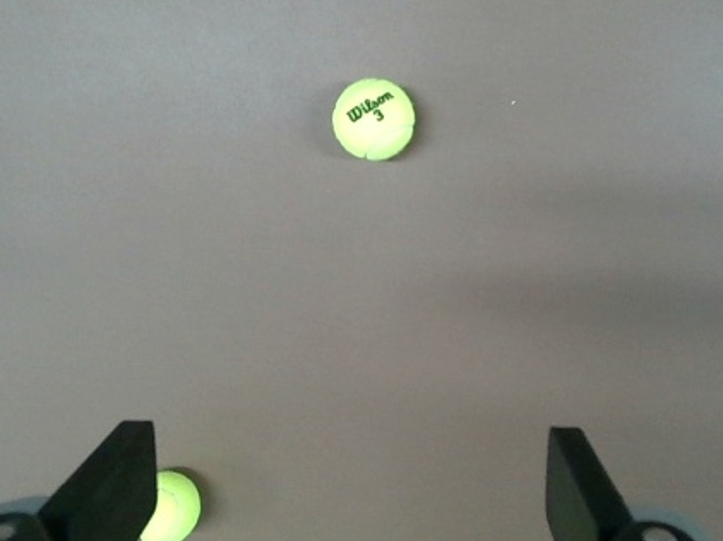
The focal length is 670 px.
Q: In this picture, how far from the camera is the tennis ball at pixel x=376, y=112? Answer in metres. Roughly is fine. Answer in a sentence.
A: Looking through the camera, the tennis ball at pixel x=376, y=112 is about 0.53 m away.
Q: Grasp planning: width of the tennis ball at pixel x=376, y=112? Answer in metres. Roughly is fine. Answer in a sentence.
A: The tennis ball at pixel x=376, y=112 has a width of 0.07 m.
